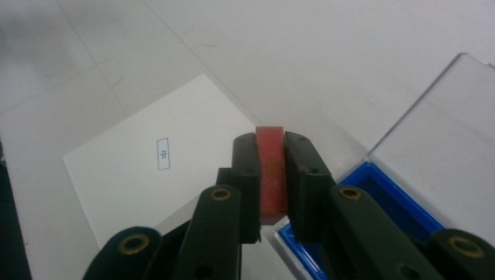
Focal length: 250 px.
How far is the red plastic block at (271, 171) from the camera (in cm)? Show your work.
Real span ≈ 4.0 cm
Edge pixels: (269, 128), (274, 222)
Span in pixels = √((274 - 269)² + (222 - 128)²) = 94 px
Distance from the camera = focal length × real span / span in pixels = 250 × 4.0 / 94 = 10.6 cm
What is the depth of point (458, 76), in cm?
22.9
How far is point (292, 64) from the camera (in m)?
0.254
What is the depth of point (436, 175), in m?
0.185
